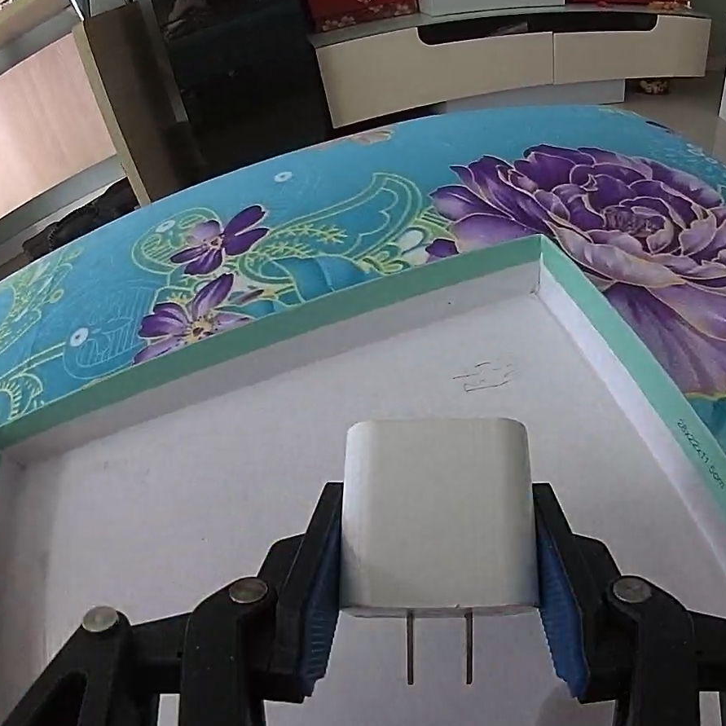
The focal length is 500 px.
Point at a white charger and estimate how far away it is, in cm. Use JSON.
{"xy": [437, 527], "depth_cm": 9.5}
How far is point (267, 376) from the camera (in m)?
0.208
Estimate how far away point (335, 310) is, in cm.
20.1
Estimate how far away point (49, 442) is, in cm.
18.9
